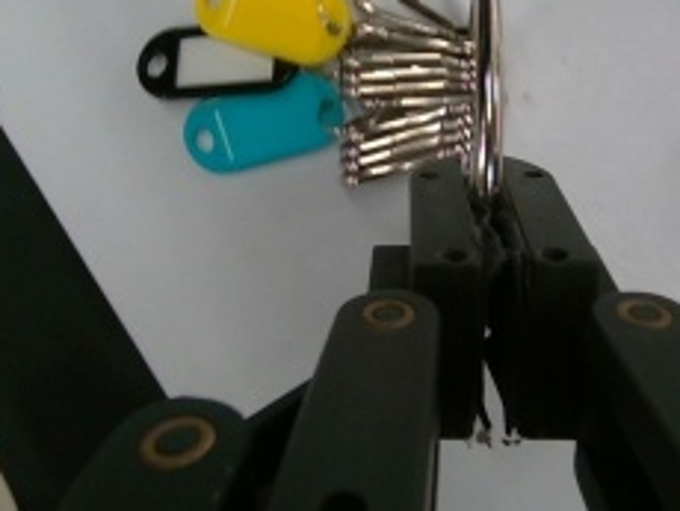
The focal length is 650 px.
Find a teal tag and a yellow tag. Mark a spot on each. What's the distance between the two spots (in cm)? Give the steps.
Teal tag: at (246, 131), depth ≈ 18.0 cm
Yellow tag: at (258, 13), depth ≈ 17.1 cm
Gap across the image ≈ 3.1 cm
Depth gap = 18.0 - 17.1 = 0.9 cm
Total distance = √(gap across the image² + depth gap²) = √(3.1² + 0.9²) = 3.2 cm
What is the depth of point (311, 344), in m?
0.193
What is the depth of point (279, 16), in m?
0.169
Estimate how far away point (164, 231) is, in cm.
19.5
